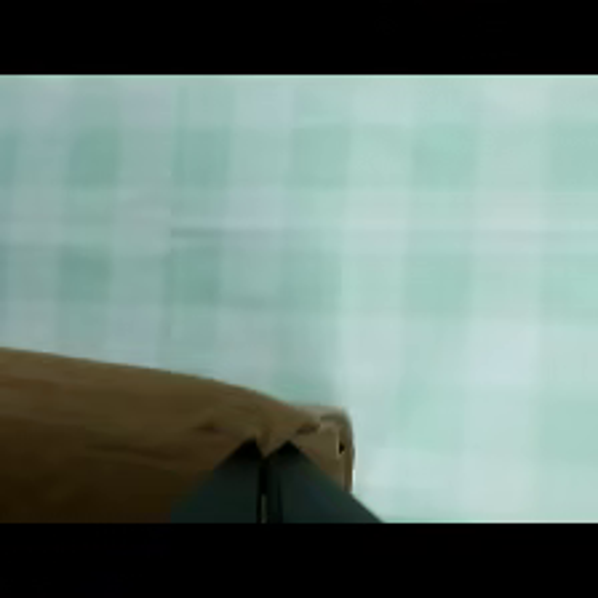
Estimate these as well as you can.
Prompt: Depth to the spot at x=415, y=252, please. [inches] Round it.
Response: Looks like 15 in.

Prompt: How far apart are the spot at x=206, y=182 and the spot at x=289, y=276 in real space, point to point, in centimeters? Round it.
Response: 9 cm

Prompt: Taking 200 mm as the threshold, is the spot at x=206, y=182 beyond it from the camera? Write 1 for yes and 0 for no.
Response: 1

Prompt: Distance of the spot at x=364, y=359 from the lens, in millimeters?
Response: Close to 392 mm.

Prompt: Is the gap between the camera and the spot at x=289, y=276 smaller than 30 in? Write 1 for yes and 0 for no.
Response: 1

